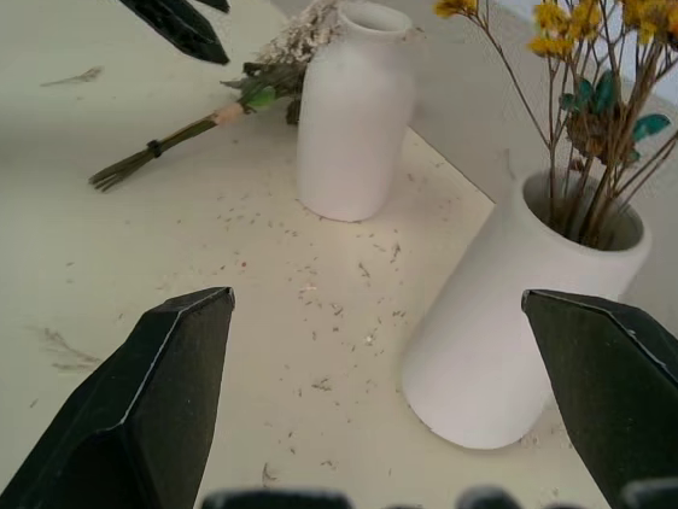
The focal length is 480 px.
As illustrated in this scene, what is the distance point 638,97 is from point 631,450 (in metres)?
0.15

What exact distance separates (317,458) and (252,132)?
295 mm

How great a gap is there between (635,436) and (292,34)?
403 millimetres

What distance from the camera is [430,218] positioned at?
0.40m

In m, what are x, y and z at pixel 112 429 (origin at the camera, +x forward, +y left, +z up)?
(0.057, 0.027, -0.021)

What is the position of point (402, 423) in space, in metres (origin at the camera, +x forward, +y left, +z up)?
(0.264, -0.035, -0.094)

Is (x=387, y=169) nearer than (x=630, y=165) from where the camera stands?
No

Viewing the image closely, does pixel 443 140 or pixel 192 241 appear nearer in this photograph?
pixel 192 241

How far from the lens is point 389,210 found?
393 mm

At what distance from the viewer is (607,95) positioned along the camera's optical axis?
0.598 ft

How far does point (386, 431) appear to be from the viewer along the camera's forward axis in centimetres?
25.9

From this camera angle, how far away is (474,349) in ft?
0.73

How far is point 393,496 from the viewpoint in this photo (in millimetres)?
236

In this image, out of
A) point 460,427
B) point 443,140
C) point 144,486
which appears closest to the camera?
point 144,486

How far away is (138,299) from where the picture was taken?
11.41 inches

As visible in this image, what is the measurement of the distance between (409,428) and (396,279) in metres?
0.11

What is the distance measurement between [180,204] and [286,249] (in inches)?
3.47

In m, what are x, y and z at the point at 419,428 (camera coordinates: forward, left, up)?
(0.264, -0.045, -0.097)

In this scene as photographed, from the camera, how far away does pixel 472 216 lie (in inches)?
16.01

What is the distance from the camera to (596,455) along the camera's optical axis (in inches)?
3.08

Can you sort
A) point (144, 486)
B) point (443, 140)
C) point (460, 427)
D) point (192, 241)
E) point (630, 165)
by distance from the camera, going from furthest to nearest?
point (443, 140), point (192, 241), point (460, 427), point (630, 165), point (144, 486)

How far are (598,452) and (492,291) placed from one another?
0.13 metres

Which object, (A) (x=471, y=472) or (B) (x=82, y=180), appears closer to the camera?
(A) (x=471, y=472)
